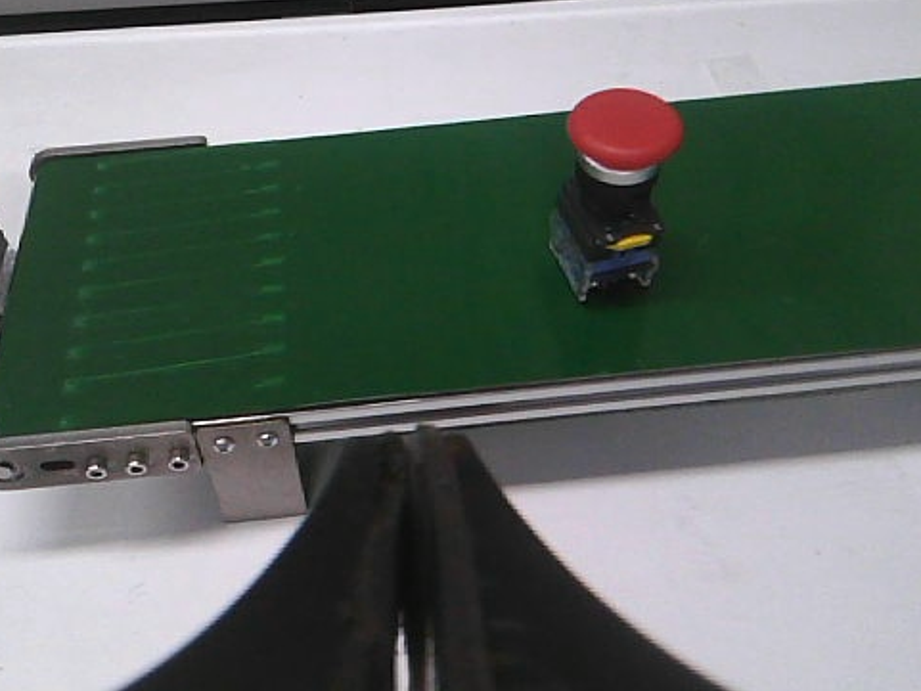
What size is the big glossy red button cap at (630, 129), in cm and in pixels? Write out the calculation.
Physical size ≈ 3.8 cm
Edges: (567, 129), (682, 129)
Size in pixels = 682 - 567 = 115 px
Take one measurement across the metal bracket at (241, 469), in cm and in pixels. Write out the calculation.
Physical size ≈ 3.2 cm
Edges: (210, 474), (295, 462)
Size in pixels = √((295 - 210)² + (474 - 462)²) = 86 px
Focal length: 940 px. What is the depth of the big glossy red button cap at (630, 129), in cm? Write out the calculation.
Depth = focal length × physical size / size in pixels = 940 × 3.8 / 115 = 31.1 cm
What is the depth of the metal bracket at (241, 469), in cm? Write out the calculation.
Depth = focal length × physical size / size in pixels = 940 × 3.2 / 86 = 35.0 cm
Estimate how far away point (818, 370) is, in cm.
34.4
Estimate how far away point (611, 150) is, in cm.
31.3
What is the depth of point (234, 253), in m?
0.385
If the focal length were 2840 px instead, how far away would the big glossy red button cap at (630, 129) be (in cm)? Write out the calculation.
Depth = focal length × physical size / size in pixels = 2840 × 3.8 / 115 = 93.8 cm
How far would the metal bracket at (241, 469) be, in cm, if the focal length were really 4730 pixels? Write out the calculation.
Depth = focal length × physical size / size in pixels = 4730 × 3.2 / 86 = 176.0 cm
